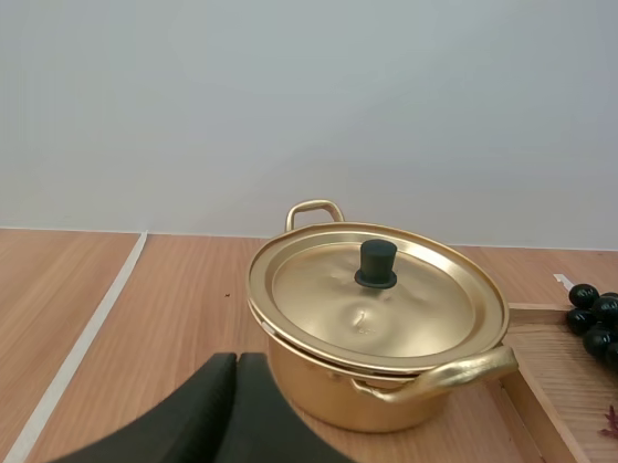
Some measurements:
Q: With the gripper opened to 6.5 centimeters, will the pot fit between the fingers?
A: No
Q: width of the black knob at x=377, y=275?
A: Approx. 2.0 centimeters
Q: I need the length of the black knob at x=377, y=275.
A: Approx. 3.1 centimeters
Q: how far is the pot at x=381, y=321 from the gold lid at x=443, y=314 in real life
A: Approx. 4.1 centimeters
